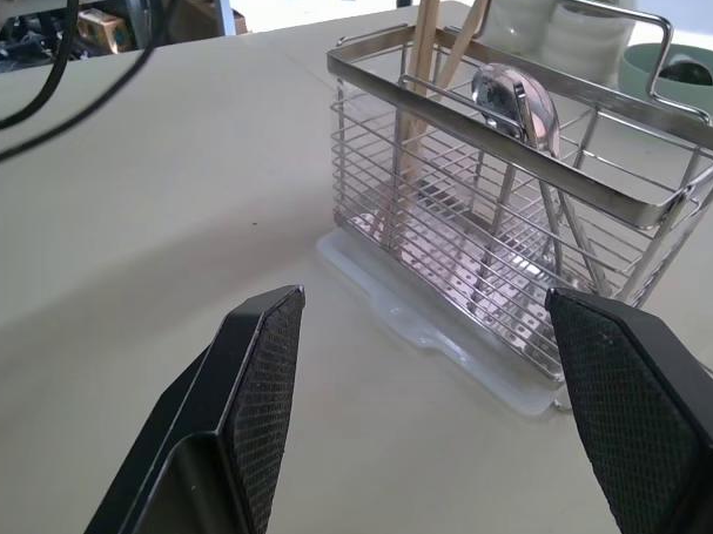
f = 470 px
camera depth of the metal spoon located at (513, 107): 20 cm.
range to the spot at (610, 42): 57 cm.
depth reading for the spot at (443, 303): 30 cm.
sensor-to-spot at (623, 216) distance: 17 cm.
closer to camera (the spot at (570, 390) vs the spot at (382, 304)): The spot at (570, 390).
